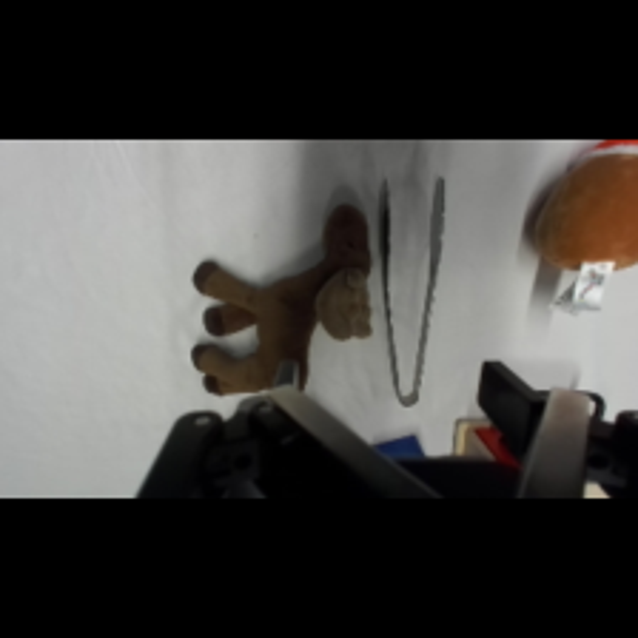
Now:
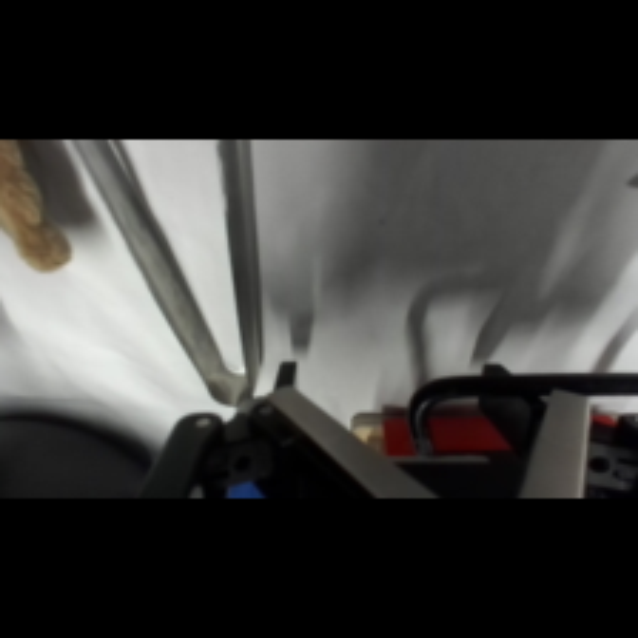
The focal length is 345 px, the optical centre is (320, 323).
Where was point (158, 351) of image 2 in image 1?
[364, 381]
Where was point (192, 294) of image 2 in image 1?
[390, 352]
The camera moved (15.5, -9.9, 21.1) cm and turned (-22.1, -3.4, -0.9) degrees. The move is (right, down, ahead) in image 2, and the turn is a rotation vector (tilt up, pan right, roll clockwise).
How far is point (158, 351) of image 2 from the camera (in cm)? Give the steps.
Match in image 1: (364, 381)
Lens distortion: small
Without the rotation = (364, 381) rotated by (22.1, 3.4, 0.9) degrees = (386, 247)
Shift in x = 386 − 158 = 228 px
Pixels from centre = 386 − 320 = 66 px
Depth = (focal length × move right − pixels from centre × move ahead) / shift = (345 × 15.5 − 66 × 21.1) / 228 = (5347.5 − 1392.6) / 228 = 3954.9 / 228 = 17.3 cm
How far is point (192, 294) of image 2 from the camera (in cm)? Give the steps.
Match in image 1: (390, 352)
Lens distortion: small
Without the rotation = (390, 352) rotated by (22.1, 3.4, 0.9) degrees = (416, 216)
Shift in x = 416 − 192 = 224 px
Pixels from centre = 416 − 320 = 96 px
Depth = (focal length × move right − pixels from centre × move ahead) / shift = (345 × 15.5 − 96 × 21.1) / 224 = (5347.5 − 2025.6) / 224 = 3321.9 / 224 = 14.8 cm
